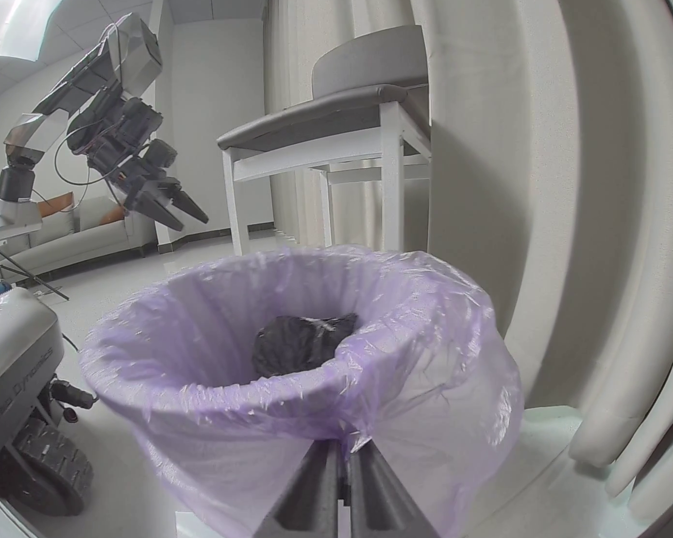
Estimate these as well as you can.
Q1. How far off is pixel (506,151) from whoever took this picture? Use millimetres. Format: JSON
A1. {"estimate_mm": 324}

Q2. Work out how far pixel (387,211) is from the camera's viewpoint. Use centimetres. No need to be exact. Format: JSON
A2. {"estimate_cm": 35}

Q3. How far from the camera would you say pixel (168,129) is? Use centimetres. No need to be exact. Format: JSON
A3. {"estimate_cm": 239}

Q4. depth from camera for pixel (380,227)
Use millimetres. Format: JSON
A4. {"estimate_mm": 828}

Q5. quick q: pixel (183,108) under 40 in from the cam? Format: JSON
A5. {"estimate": false}

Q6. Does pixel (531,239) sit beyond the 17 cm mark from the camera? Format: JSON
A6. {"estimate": true}

